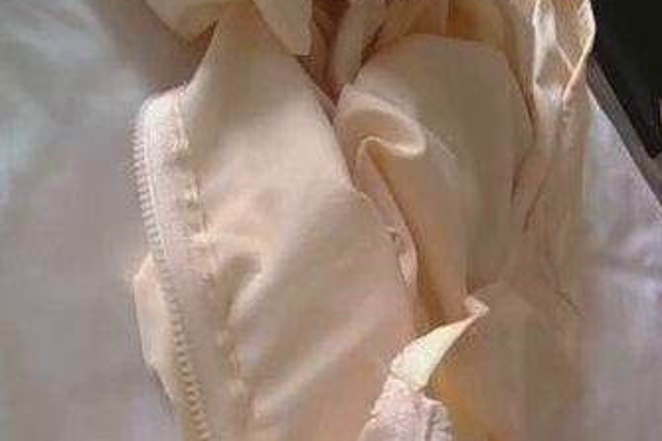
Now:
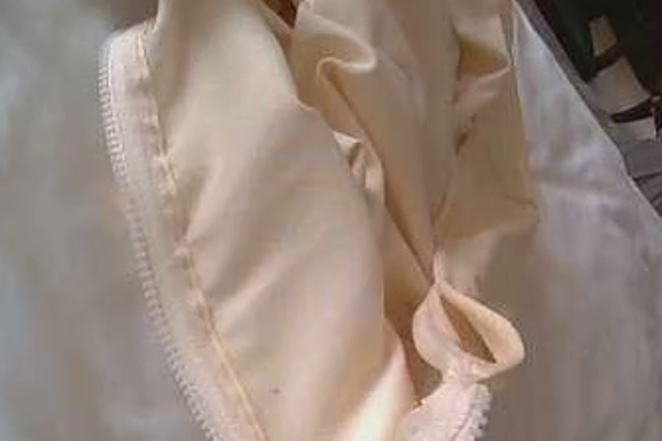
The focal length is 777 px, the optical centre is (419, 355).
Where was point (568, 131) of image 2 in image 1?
[629, 213]
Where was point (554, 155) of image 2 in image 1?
[612, 238]
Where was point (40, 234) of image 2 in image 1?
[26, 311]
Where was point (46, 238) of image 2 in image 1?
[33, 315]
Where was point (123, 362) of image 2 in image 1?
out of view
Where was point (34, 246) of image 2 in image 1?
[17, 324]
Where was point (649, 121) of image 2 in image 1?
out of view
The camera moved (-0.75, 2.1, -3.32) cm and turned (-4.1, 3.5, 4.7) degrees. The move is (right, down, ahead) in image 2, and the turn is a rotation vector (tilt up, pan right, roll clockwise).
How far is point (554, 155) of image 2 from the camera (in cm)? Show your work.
Match in image 1: (612, 238)
Lens distortion: small
Without the rotation = (612, 238) rotated by (4.1, -3.5, -4.7) degrees = (552, 169)
Disparity in y = 169 - 155 = 14 px
Pixels from centre = 169 - 355 = -186 px
Depth = (focal length × move down - pixels from centre × move ahead) / disparity = (777 × 2.1 - (-186) × (-3.32)) / 14 = (1631.7 - 617.52) / 14 = 1014.18 / 14 = 72.4 cm
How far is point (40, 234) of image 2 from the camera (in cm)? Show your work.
Match in image 1: (26, 311)
Lens distortion: small
Without the rotation = (26, 311) rotated by (4.1, -3.5, -4.7) degrees = (-43, 288)
Disparity in x = -43 - 40 = -83 px
Pixels from centre = -43 - 419 = -462 px
Depth = (focal length × move right - pixels from centre × move ahead) / disparity = (777 × (-0.75) - (-462) × (-3.32)) / (-83) = (-582.75 - 1533.84) / (-83) = -2116.59 / (-83) = 25.5 cm
